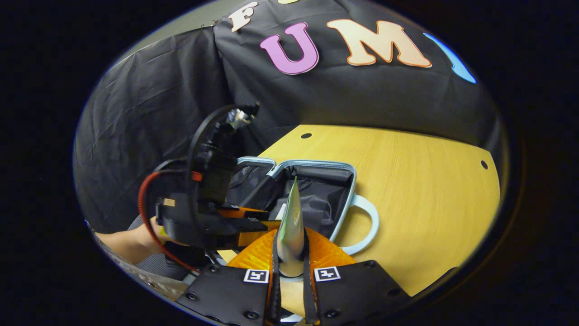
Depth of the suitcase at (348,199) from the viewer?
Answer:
28.0 cm
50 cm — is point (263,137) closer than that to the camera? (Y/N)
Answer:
N
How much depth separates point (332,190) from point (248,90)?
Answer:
41.5 cm
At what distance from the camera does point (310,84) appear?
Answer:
59.0 cm
